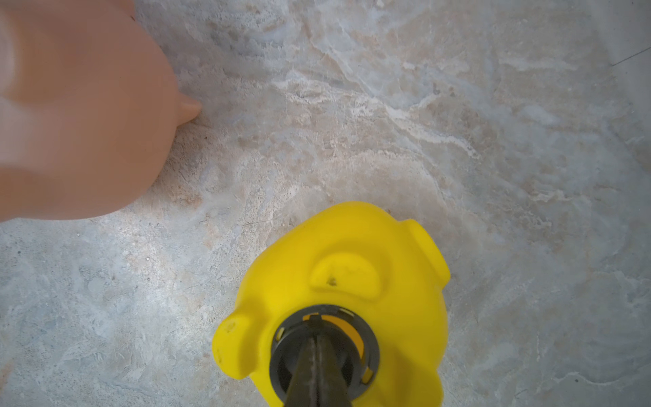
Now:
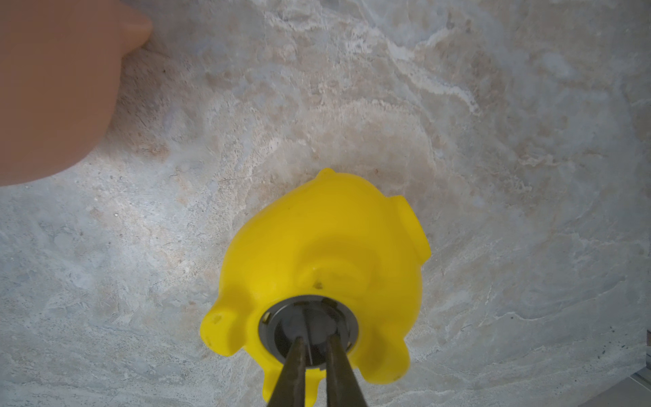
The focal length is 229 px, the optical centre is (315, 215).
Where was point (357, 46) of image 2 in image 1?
[360, 111]
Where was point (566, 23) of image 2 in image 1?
[536, 84]
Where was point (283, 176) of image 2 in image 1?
[301, 219]
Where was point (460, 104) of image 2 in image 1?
[459, 150]
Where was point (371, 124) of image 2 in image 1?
[379, 170]
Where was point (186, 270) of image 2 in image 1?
[204, 316]
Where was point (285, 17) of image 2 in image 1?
[302, 95]
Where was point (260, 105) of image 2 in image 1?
[281, 159]
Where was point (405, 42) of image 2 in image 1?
[400, 106]
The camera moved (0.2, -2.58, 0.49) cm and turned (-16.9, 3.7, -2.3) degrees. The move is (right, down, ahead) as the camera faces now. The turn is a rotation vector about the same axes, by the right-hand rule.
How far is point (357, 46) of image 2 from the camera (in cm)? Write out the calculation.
In image 1: (360, 111)
Lens distortion: small, but non-square pixels can throw off triangulation
Estimated depth: about 16.5 cm
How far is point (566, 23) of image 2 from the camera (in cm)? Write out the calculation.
In image 1: (536, 84)
Lens distortion: small, but non-square pixels can throw off triangulation
Estimated depth: about 18.6 cm
